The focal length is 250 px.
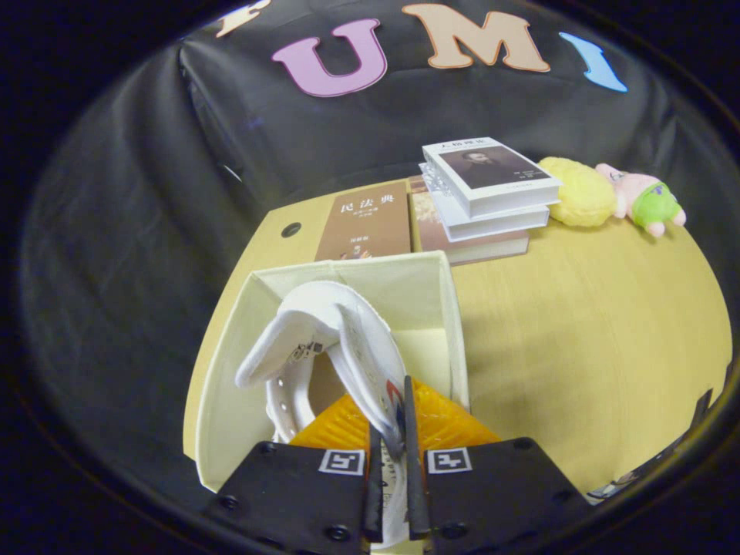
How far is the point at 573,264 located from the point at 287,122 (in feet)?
2.718

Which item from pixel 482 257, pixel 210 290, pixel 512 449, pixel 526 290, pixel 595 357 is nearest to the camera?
pixel 512 449

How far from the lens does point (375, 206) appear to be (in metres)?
0.492

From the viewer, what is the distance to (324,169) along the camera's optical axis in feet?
2.413

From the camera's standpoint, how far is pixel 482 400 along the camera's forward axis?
0.232 meters

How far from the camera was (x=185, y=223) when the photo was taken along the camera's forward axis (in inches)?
24.28

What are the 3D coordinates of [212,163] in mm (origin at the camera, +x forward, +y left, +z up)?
(643, 542, 443)

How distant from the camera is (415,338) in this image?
0.273 metres

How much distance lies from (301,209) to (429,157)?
1.368ft

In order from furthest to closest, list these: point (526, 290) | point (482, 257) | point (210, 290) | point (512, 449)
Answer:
point (210, 290) → point (482, 257) → point (526, 290) → point (512, 449)

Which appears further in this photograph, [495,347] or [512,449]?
[495,347]

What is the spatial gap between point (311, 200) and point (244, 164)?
1.020 feet

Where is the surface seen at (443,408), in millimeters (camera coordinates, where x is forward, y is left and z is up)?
(100, -33, -71)

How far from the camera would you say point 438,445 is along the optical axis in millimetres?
72

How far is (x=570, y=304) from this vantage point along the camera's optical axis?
270 millimetres

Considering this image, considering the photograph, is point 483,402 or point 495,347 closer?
point 483,402

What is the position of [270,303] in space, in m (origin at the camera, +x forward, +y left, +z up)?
(0.268, 0.112, -0.032)

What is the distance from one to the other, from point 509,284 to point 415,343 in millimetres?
179

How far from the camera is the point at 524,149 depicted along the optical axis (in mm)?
564

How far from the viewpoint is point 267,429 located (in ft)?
0.691

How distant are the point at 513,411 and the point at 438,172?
1.489ft

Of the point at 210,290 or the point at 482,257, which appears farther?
the point at 210,290

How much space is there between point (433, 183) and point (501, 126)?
409 millimetres
